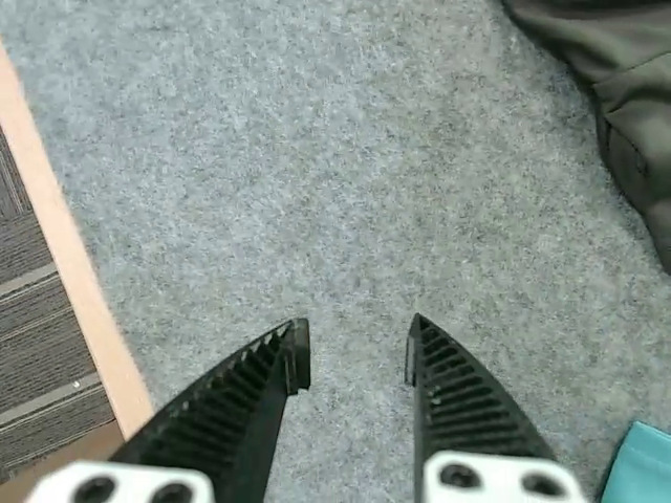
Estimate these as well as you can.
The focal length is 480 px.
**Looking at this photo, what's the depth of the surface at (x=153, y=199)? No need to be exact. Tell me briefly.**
I'd say 21 cm.

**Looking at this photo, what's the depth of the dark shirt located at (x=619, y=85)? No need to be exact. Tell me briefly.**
The depth is 18 cm.

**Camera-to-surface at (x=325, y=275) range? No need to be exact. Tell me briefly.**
Somewhere near 21 cm.

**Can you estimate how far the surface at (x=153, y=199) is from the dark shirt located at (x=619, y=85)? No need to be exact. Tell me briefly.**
roughly 20 cm

